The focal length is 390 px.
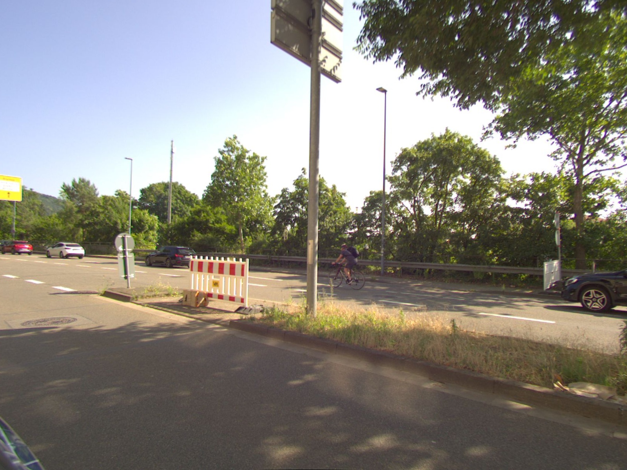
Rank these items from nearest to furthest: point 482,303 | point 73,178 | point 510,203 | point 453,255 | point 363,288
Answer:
point 482,303 → point 363,288 → point 510,203 → point 453,255 → point 73,178

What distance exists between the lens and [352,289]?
13.7m

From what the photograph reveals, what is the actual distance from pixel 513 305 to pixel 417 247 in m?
11.4

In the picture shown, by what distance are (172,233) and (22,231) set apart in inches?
1850

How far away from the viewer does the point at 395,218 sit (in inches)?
997

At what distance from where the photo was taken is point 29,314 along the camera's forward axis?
24.8 ft

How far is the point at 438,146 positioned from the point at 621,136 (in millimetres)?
8419

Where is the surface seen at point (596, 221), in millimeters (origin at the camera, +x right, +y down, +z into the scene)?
(12027, -573, 16741)

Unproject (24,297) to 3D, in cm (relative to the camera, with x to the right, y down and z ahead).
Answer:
(-732, 155, 982)

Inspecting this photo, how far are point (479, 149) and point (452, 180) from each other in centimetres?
337

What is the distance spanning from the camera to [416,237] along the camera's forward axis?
21271mm

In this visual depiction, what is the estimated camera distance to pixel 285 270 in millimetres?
23863

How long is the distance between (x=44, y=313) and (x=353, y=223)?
19.0 m

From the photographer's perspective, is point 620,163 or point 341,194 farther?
point 341,194

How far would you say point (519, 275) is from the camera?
56.1 ft

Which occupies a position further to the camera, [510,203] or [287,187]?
[287,187]

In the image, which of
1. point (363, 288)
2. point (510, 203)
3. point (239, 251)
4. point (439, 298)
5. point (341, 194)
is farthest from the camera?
point (239, 251)

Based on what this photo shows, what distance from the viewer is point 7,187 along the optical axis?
36.9 meters

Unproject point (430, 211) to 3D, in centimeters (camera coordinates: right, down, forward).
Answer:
(724, -140, 2418)

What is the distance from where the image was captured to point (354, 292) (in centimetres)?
1267

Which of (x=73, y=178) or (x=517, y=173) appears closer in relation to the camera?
(x=517, y=173)

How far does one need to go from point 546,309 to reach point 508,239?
28.0ft

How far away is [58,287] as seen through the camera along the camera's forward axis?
11.8m
